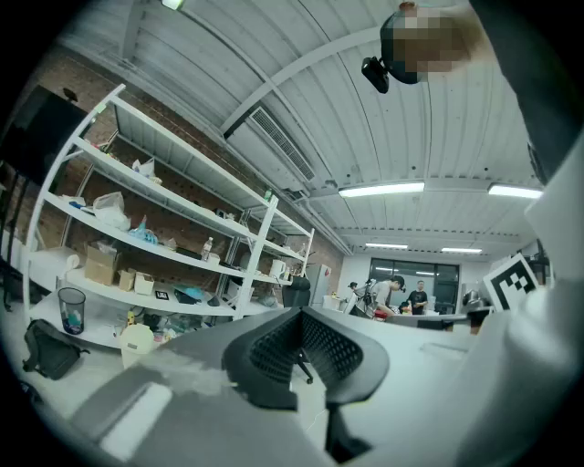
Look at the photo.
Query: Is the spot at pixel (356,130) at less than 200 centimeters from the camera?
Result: Yes
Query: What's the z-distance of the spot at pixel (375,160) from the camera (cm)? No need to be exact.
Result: Maybe 161 centimeters.
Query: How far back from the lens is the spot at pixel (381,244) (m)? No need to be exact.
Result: 3.36 meters, roughly.
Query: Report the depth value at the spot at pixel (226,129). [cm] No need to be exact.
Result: That's 150 centimeters.
